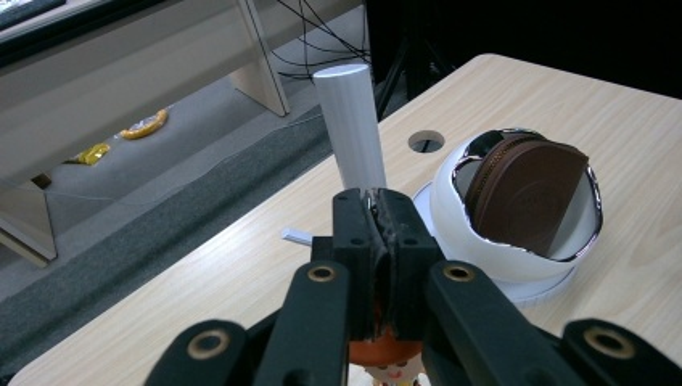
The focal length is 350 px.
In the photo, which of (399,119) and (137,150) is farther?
(137,150)

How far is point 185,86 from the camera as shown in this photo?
4.398 ft

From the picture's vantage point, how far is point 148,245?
1333mm

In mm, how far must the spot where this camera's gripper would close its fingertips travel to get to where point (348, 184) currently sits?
41

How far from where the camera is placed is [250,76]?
1.794m

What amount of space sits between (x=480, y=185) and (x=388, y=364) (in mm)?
199

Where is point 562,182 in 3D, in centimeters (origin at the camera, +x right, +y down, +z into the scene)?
(16.9, -0.8, 26.5)

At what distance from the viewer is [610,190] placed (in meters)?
0.368

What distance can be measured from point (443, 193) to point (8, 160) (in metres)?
1.359

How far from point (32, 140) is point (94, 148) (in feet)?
2.275

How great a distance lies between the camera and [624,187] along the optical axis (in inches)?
14.43

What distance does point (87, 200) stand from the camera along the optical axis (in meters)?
1.589

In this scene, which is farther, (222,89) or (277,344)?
(222,89)

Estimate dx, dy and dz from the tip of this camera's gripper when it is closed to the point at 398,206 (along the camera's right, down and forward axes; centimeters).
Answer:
(0.7, -0.4, -1.1)

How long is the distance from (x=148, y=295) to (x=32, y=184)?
166.3cm

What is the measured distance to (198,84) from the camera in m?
1.374

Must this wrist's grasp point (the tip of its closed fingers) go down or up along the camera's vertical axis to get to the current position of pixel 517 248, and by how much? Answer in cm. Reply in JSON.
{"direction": "down", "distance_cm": 3.2}

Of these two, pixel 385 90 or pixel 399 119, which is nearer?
pixel 399 119

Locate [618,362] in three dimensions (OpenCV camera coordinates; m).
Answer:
(0.041, 0.025, 0.051)

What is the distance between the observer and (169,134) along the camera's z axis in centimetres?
187.1

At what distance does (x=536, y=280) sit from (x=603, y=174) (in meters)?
0.197

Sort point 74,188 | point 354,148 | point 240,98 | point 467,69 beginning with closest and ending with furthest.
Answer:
point 354,148 → point 467,69 → point 74,188 → point 240,98

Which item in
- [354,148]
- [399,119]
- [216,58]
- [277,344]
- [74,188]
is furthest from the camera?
[74,188]

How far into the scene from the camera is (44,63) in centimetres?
103.0

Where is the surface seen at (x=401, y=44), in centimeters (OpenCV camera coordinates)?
(24.6, -60.9, 142.3)

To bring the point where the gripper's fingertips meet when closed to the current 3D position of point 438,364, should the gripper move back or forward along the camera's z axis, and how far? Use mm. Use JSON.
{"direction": "back", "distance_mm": 42}

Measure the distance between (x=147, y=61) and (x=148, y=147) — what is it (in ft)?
2.392
